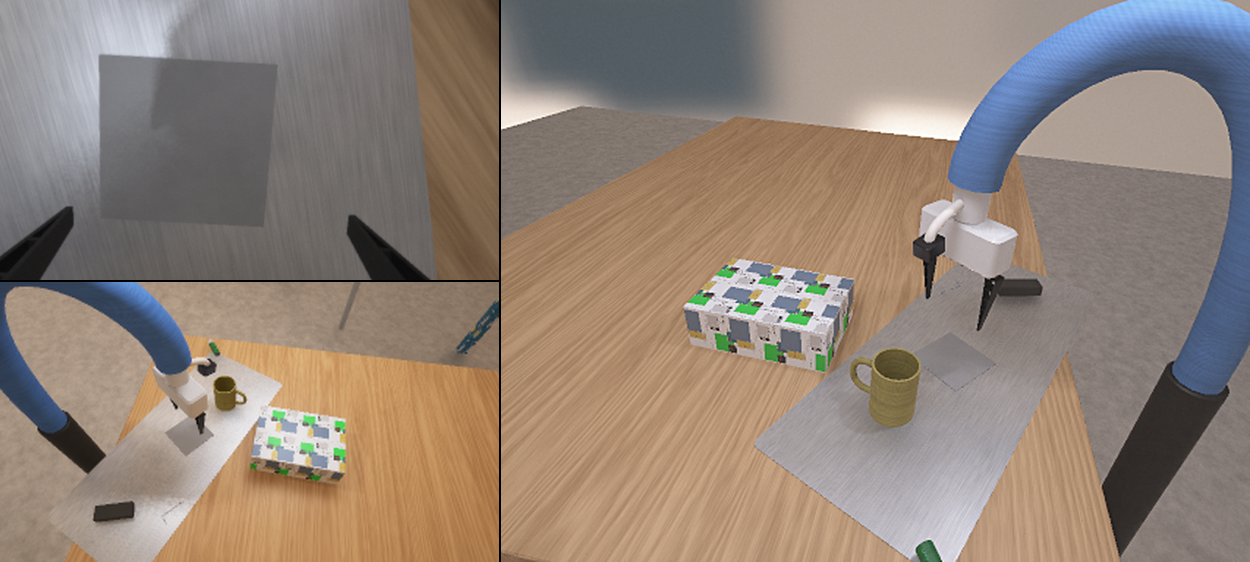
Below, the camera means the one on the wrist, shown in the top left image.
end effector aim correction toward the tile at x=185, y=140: left: 0.016 m / up: 0.004 m
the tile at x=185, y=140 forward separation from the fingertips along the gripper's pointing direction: 0.085 m
